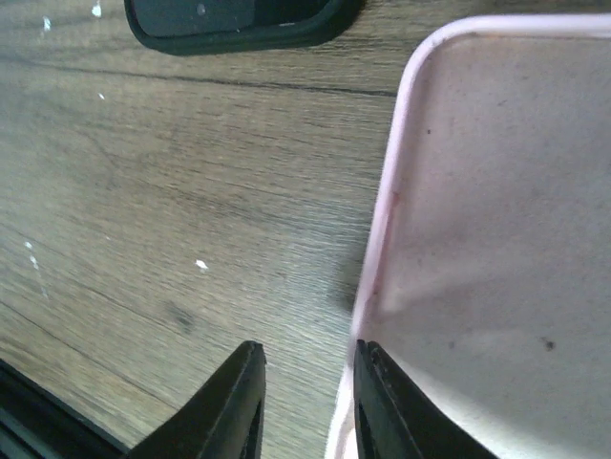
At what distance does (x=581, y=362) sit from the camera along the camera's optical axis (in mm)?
84

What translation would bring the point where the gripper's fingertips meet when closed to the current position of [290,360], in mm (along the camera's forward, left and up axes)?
(32, 6, -10)

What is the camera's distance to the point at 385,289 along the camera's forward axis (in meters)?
0.101

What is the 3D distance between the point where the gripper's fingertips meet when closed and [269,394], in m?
0.049

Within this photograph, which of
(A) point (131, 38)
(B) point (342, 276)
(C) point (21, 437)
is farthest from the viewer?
(C) point (21, 437)

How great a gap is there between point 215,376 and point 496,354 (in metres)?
0.068

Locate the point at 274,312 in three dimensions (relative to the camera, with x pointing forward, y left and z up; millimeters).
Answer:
(126, 10, -28)

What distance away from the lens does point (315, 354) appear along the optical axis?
0.122 m

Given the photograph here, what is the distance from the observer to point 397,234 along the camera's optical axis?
0.096 m

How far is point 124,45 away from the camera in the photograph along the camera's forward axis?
13.5cm

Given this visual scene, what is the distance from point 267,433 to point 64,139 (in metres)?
0.150

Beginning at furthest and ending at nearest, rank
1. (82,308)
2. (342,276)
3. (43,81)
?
1. (82,308)
2. (43,81)
3. (342,276)

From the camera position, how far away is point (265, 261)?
0.123 metres

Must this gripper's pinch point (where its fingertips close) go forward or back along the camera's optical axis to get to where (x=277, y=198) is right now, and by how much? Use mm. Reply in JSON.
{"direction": "forward", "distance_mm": 21}

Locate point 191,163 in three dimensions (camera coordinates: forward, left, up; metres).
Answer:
(0.131, 0.039, 0.023)

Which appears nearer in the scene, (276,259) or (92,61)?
(276,259)

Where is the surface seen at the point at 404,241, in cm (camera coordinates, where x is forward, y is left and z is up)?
(9.6, -2.6, -0.3)

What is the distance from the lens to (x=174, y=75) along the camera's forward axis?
12.6 centimetres

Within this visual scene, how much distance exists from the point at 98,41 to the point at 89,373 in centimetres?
15.9

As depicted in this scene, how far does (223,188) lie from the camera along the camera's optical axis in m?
0.126

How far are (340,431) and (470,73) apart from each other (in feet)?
0.354

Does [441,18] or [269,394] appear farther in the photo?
[269,394]

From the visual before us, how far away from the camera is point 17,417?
24.7 cm

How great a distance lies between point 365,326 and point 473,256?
3.5 centimetres

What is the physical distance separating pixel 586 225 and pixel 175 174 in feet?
0.402

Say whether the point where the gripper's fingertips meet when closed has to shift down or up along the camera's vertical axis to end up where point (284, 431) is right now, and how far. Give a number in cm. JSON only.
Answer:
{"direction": "down", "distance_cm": 3.9}

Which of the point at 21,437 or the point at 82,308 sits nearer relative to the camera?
the point at 82,308
